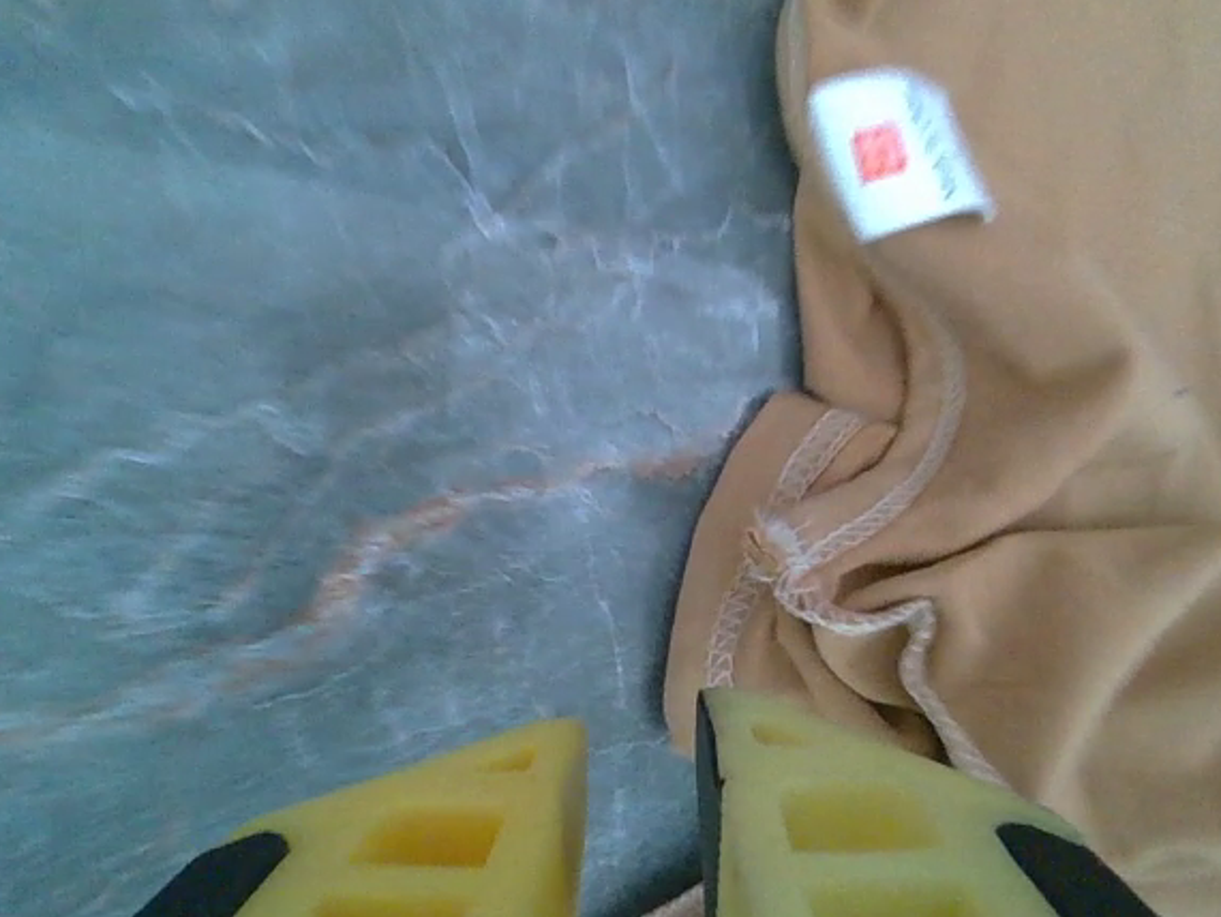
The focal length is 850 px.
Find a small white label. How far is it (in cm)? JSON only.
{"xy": [885, 129], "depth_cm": 13.7}
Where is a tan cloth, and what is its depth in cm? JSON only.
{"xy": [1022, 543], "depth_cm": 13.8}
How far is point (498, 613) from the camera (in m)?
0.150
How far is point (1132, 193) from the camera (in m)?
0.185
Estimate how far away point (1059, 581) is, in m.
0.133
